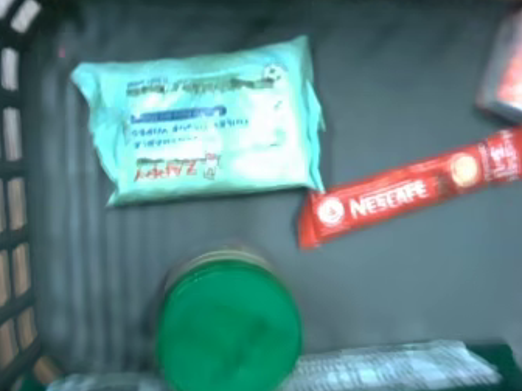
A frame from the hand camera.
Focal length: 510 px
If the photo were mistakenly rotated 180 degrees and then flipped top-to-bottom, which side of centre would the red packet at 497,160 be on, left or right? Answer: Left
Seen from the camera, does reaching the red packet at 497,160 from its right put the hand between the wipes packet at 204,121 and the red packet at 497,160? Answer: No
